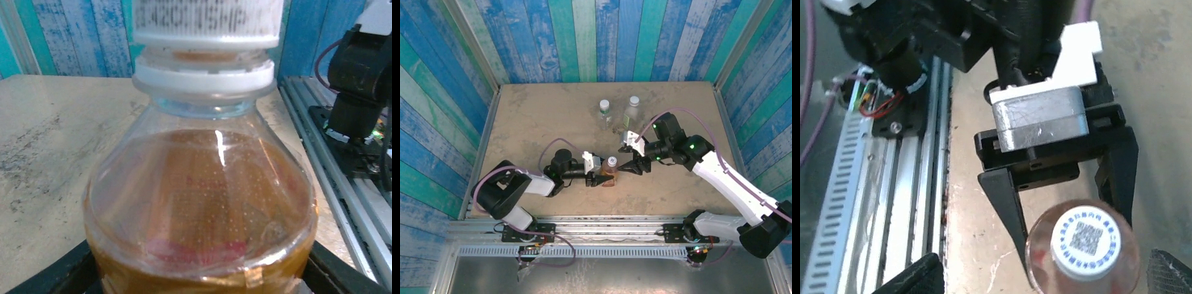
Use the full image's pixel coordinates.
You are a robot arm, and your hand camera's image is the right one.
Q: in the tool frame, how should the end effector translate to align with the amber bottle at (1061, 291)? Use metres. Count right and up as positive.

[+0.008, -0.062]

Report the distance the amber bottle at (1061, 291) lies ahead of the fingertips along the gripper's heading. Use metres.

0.044

